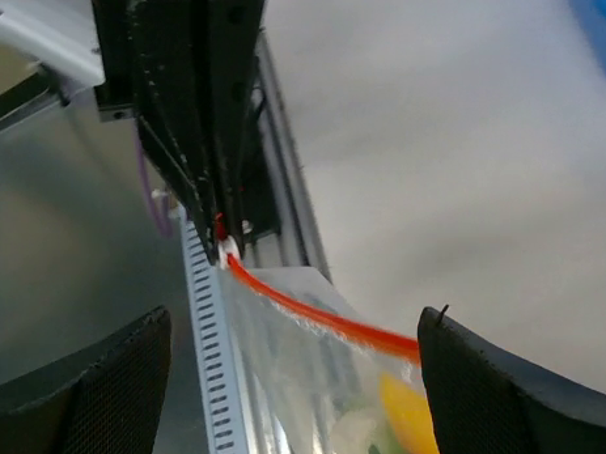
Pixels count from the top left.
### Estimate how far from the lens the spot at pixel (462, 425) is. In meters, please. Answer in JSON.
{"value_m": 0.106}

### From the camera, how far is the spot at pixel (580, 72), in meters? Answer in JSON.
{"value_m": 0.511}

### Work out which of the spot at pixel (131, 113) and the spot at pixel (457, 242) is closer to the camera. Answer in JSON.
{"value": "spot at pixel (131, 113)"}

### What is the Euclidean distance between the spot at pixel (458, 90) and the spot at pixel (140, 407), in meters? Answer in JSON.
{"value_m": 0.515}

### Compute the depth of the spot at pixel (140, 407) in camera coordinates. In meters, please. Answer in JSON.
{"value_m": 0.114}

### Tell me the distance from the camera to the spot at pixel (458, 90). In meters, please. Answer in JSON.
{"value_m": 0.551}

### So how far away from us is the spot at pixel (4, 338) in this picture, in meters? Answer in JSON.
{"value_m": 0.629}

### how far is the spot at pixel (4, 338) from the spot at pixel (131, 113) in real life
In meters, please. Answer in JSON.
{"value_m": 0.498}

